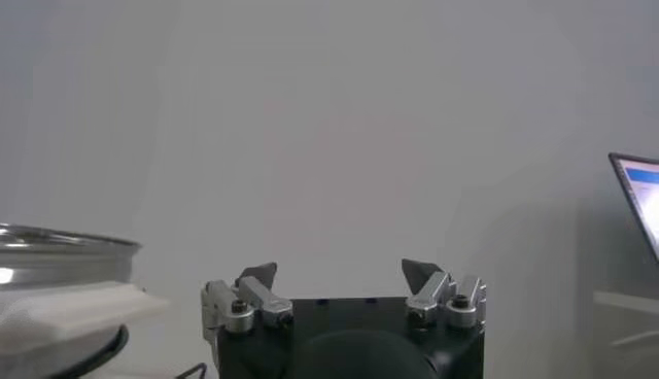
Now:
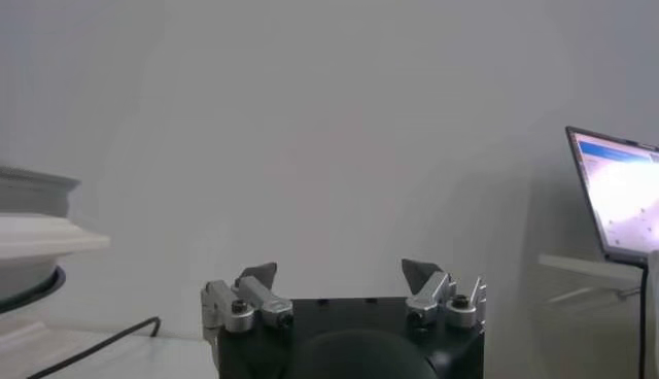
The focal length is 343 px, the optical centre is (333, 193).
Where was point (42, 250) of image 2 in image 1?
[115, 320]
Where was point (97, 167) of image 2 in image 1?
[149, 220]
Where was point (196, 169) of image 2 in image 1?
[237, 218]
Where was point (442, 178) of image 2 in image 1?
[479, 215]
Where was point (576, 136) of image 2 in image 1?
[621, 163]
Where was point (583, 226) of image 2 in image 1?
[642, 258]
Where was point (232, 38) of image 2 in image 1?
[268, 95]
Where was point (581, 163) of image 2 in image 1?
[630, 191]
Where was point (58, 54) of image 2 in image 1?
[119, 121]
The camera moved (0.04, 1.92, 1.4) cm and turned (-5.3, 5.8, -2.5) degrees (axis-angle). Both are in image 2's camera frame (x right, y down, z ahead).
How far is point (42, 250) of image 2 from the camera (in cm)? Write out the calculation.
Same point in image 1: (115, 320)
Lens distortion: small
Corrected for the turn = (115, 320) rotated by (5.3, -5.8, 2.5) degrees = (65, 282)
Shift in y = 282 - 250 = 32 px
Pixels from centre = 282 - 193 = 89 px
Depth = (focal length * move down - pixels from centre * move ahead) / shift = (343 * 1.92 - 89 * 1.4) / 32 = (658.56 - 124.6) / 32 = 533.96 / 32 = 16.7 cm
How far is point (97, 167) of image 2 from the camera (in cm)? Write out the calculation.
Same point in image 1: (149, 220)
Lens distortion: small
Corrected for the turn = (149, 220) rotated by (5.3, -5.8, 2.5) degrees = (102, 180)
Shift in y = 180 - 167 = 13 px
Pixels from centre = 180 - 193 = -13 px
Depth = (focal length * move down - pixels from centre * move ahead) / shift = (343 * 1.92 - (-13) * 1.4) / 13 = (658.56 - (-18.2)) / 13 = 676.76 / 13 = 52.1 cm
